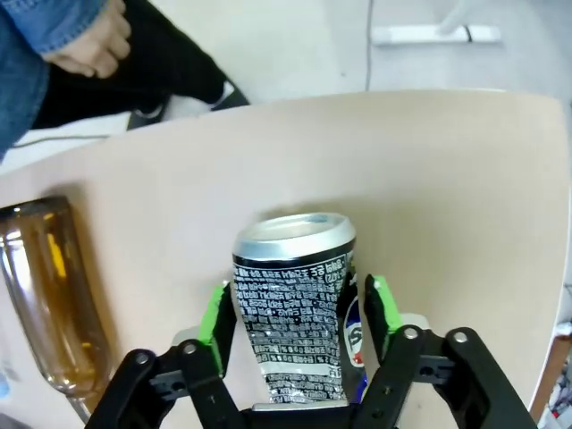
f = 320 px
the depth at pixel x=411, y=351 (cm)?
Close to 9.0 cm.
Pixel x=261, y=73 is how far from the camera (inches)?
That's 37.6 in.
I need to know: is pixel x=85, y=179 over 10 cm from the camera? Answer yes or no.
Yes.
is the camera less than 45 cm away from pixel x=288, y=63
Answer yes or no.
No.
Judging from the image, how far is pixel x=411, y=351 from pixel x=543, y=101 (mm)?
~155 mm
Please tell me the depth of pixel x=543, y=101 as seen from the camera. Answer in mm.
Close to 131 mm.
